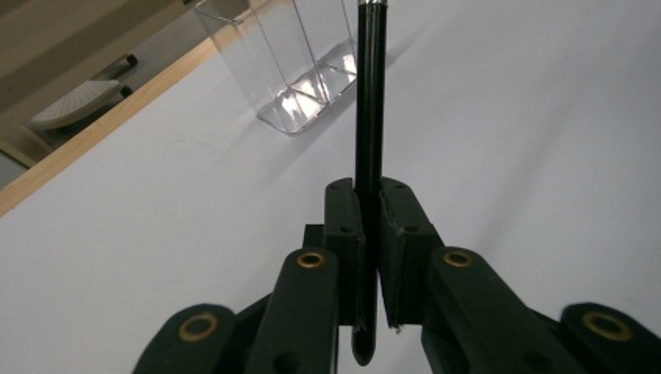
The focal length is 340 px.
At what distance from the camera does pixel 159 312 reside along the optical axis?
0.216 meters

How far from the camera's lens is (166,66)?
5.729 ft

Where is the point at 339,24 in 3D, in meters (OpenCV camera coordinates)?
(0.006, -0.124, 0.256)

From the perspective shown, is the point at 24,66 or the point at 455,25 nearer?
the point at 455,25

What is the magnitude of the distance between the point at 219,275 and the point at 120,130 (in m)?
0.235

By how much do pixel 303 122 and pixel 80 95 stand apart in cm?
179.1

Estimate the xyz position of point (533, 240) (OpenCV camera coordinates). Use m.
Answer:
(0.109, 0.029, 0.181)

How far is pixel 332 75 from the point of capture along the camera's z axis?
27.7 cm

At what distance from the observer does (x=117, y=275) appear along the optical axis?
0.243 metres

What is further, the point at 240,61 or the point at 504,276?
the point at 240,61

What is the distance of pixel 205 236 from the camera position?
0.243 m

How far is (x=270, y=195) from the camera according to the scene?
249mm

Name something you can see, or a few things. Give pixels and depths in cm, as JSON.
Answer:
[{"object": "slim black pen", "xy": [370, 102], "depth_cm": 8.1}]

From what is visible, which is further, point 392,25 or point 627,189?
point 392,25

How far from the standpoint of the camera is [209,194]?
10.49 inches

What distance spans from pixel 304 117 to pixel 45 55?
4.133ft

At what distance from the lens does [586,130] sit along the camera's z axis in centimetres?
21.2

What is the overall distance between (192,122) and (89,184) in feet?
0.364
